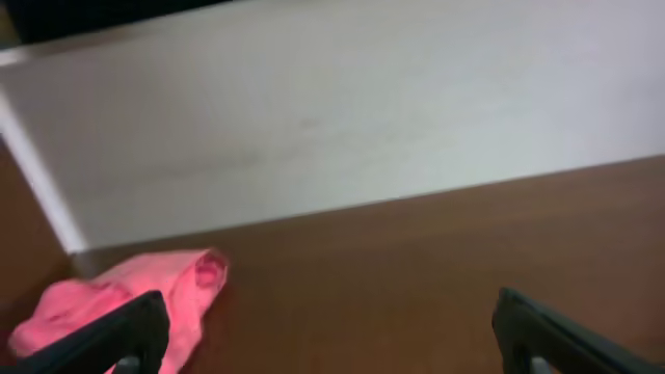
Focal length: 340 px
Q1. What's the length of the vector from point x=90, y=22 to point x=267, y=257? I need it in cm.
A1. About 49.4 centimeters

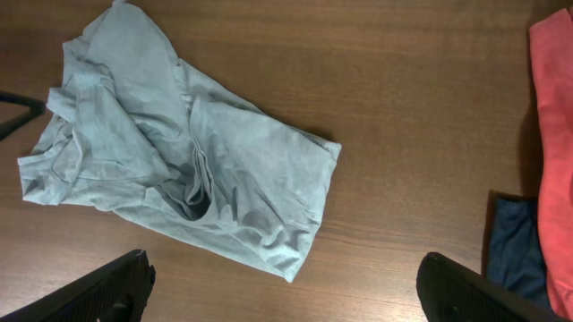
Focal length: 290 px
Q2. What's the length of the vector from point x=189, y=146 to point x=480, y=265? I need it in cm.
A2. About 42.9 centimeters

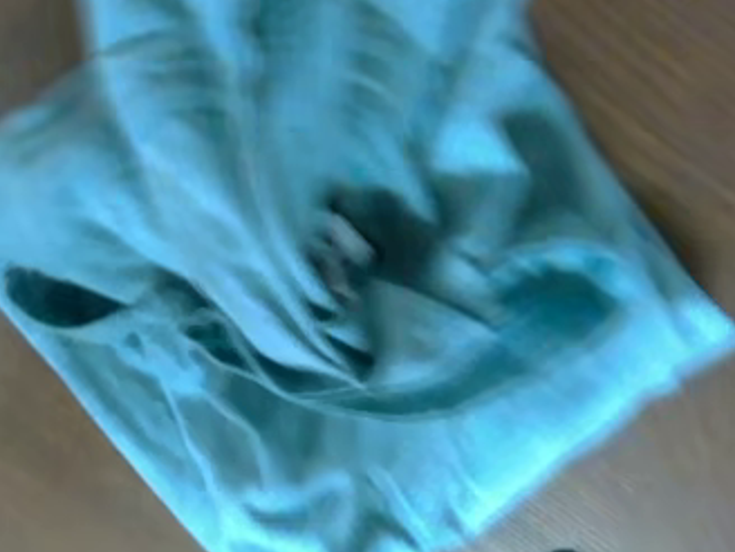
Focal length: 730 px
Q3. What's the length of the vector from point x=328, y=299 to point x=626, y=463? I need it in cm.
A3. About 13.6 centimeters

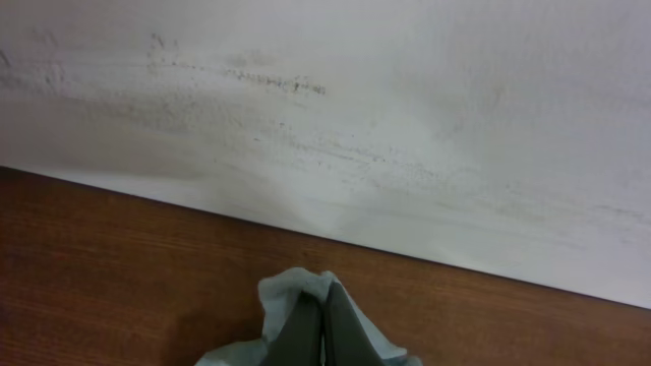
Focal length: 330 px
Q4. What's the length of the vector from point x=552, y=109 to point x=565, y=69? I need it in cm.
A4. About 1.9 centimeters

